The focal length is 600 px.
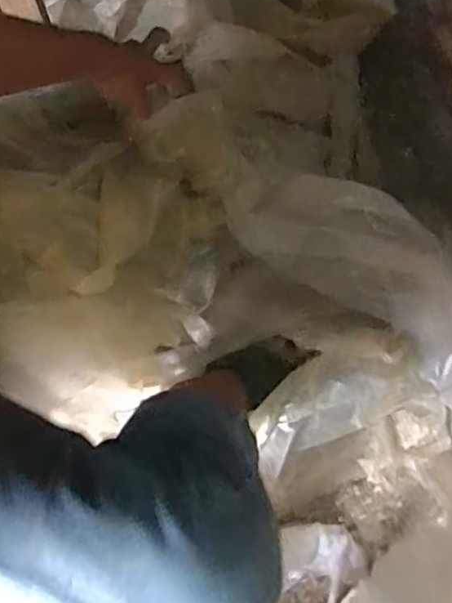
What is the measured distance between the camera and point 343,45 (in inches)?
33.10

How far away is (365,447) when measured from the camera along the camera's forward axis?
86.1 centimetres

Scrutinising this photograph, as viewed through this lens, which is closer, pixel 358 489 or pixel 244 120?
pixel 244 120

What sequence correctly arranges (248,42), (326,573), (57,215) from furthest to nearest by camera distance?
(326,573), (248,42), (57,215)

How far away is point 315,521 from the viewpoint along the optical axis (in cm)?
83.8

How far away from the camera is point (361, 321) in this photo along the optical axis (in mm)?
842

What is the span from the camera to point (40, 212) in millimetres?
677

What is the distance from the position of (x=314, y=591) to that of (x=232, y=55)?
67.4 centimetres

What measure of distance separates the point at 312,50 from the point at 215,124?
168 mm

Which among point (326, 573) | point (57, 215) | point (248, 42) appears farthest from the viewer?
point (326, 573)

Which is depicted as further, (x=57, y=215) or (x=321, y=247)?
(x=321, y=247)

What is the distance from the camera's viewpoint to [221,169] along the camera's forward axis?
0.820 meters

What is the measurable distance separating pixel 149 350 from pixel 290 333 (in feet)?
0.646

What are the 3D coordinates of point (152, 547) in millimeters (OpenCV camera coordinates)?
(-41, 124, 338)

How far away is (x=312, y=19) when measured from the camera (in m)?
0.773

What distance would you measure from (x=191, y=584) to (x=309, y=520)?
53.1 centimetres

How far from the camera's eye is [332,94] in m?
0.875

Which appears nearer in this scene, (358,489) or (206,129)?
(206,129)

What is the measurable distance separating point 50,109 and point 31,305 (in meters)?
0.281

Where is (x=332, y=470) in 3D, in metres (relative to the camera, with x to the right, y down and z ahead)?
(0.124, 0.201, 0.843)

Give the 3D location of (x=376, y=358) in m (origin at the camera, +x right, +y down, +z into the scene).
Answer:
(0.184, 0.062, 0.839)

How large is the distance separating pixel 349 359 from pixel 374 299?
11.3cm

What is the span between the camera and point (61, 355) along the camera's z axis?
2.353ft
